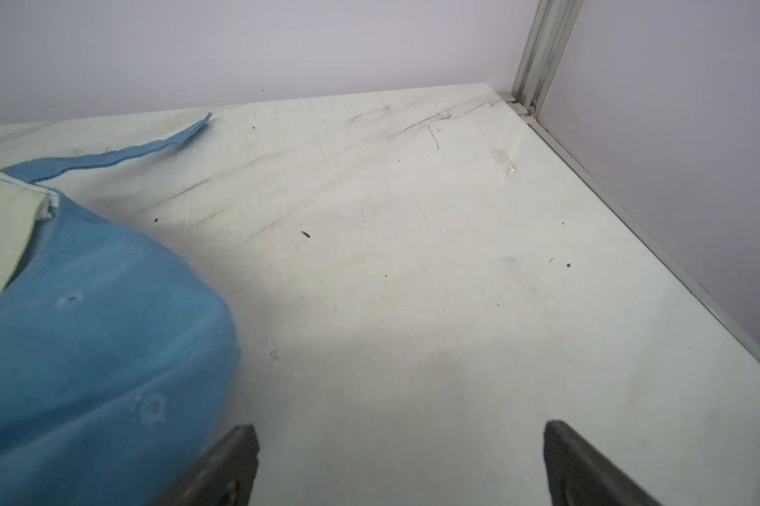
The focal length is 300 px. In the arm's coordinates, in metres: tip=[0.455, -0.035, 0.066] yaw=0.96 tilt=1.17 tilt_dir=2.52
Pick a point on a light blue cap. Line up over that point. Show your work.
Light blue cap: at (85, 329)
Going straight down, the gripper lands at: (392, 468)
Offset right in the image ~ -0.112 m
Offset up in the image ~ 0.029 m
Image right, in the arm's axes = (cos(yaw), sin(yaw)) = (cos(0.96), sin(0.96)) = (0.574, 0.819)
Image up, in the arm's axes = (-sin(yaw), cos(yaw)) = (-0.819, 0.574)
Move = offset right * image right + offset up * image up = -0.112 * (0.574, 0.819) + 0.029 * (-0.819, 0.574) = (-0.088, -0.075) m
Target = tip + move = (0.455, -0.035) + (-0.088, -0.075) = (0.367, -0.110) m
Distance to move = sqrt((-0.088)**2 + (-0.075)**2) = 0.116 m
Lined up before the move (within 0.02 m)? 0.116 >= 0.02, so no
